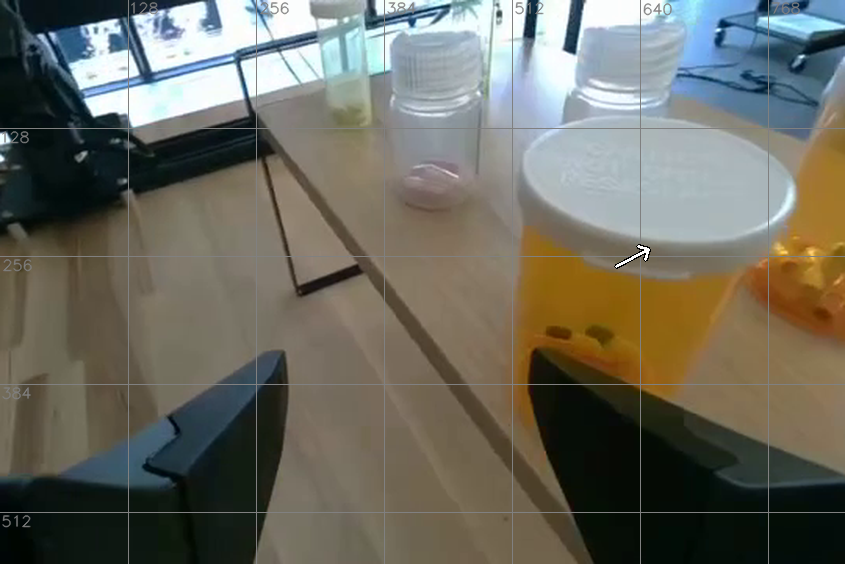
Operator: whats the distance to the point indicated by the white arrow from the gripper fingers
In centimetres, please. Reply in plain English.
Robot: Measured from the fingertips, the point indicated by the white arrow is 5.0 cm away.
